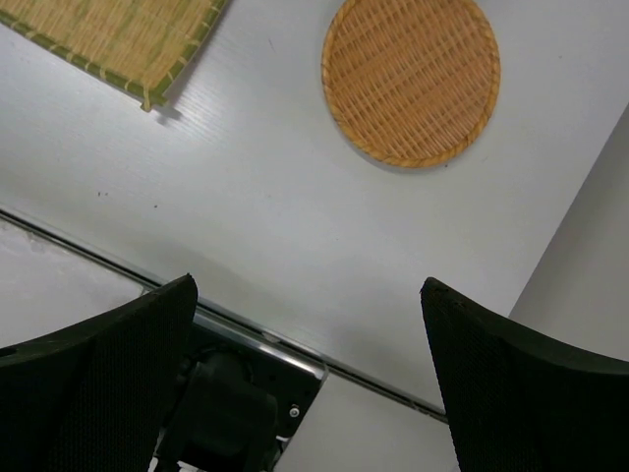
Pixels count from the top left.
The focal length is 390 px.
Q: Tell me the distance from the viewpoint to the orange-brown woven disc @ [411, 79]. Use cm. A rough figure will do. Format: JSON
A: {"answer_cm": 37}
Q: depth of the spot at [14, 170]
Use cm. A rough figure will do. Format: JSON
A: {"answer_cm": 34}
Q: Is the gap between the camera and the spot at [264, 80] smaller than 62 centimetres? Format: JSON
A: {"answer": true}
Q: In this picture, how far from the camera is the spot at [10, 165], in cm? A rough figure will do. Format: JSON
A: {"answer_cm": 34}
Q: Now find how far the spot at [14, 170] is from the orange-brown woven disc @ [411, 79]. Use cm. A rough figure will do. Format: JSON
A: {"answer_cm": 37}
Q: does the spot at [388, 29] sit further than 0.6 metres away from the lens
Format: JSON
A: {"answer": false}
